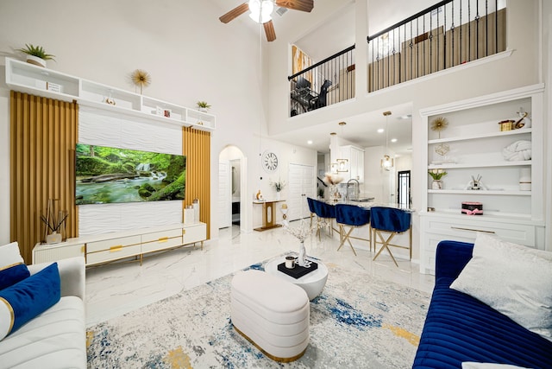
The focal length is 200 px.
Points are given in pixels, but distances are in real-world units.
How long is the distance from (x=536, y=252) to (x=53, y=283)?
336cm

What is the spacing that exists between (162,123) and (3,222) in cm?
239

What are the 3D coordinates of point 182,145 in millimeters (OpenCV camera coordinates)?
(-1856, -770, 3969)

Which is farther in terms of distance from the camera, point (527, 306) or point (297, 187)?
point (297, 187)

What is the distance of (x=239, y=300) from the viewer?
163cm

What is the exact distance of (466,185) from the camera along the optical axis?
9.45 feet

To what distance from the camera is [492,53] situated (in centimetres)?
309

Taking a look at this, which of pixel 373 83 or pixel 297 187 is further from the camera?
pixel 297 187

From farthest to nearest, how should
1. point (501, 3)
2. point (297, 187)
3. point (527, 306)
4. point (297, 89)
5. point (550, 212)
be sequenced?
point (297, 187) > point (297, 89) > point (501, 3) > point (550, 212) > point (527, 306)

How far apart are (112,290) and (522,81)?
5.59 m

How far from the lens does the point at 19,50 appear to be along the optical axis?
258 centimetres

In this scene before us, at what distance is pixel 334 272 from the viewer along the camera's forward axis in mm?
2869

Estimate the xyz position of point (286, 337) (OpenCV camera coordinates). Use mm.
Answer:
(75, 1067, 1399)

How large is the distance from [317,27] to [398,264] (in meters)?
5.37

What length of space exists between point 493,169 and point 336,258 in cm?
250

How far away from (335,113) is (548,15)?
2.69 metres

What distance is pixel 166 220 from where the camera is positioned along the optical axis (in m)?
3.77

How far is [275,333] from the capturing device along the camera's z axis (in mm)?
1405

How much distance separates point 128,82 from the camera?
3.42 metres

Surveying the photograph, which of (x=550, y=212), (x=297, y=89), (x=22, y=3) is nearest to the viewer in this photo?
(x=550, y=212)

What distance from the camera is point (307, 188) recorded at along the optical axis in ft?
24.3

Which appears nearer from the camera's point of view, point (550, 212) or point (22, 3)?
point (550, 212)

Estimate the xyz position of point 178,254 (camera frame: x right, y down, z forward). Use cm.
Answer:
(-178, 127, 364)
